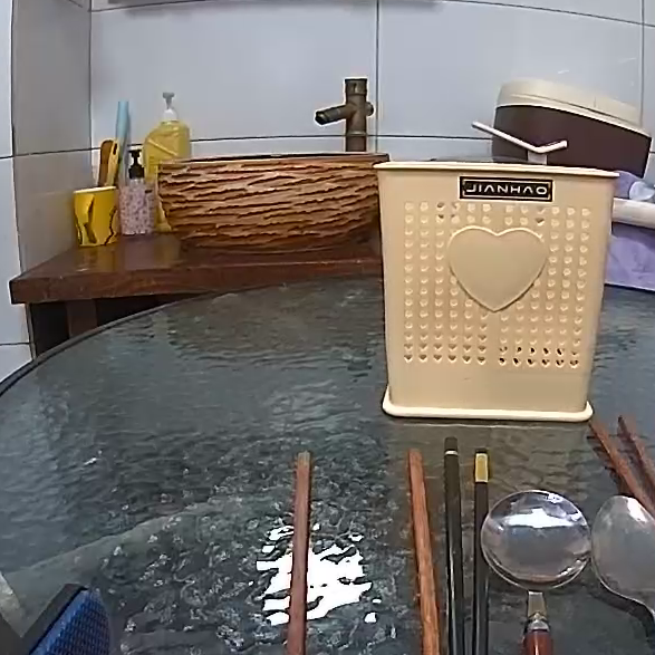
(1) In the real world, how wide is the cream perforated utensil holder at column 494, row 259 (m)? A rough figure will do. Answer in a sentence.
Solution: The cream perforated utensil holder at column 494, row 259 is approximately 0.13 meters in width.
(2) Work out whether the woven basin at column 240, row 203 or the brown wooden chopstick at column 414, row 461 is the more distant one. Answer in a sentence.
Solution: Ranking the woven basin at column 240, row 203 and the brown wooden chopstick at column 414, row 461 by depth, the farther comes out as the woven basin.
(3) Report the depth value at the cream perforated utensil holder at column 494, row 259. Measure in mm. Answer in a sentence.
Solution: The distance from the camera to the cream perforated utensil holder at column 494, row 259 is 393 millimeters.
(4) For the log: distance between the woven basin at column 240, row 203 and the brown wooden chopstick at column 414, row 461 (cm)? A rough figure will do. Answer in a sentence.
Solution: The real-world distance between the woven basin at column 240, row 203 and the brown wooden chopstick at column 414, row 461 is approximately 70 centimeters.
